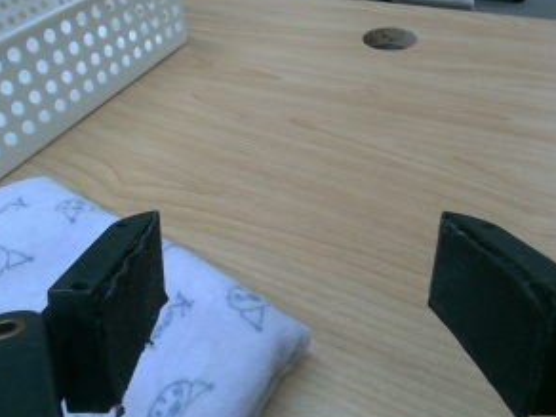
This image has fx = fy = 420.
- Range to the surface at [391, 311]? (Unit: inches)
- 7.7 inches
- Range to the surface at [31, 322]? (Unit: inches)
- 2.5 inches
- Range to the surface at [536, 402]? (Unit: inches)
- 2.7 inches
- Range to the surface at [59, 141]? (Unit: inches)
- 12.1 inches
- Range to the surface at [221, 111]? (Unit: inches)
- 12.7 inches
- Range to the surface at [322, 288]? (Unit: inches)
- 8.1 inches
- How far does the camera sit from the surface at [339, 343]? (Unit: inches)
- 7.3 inches
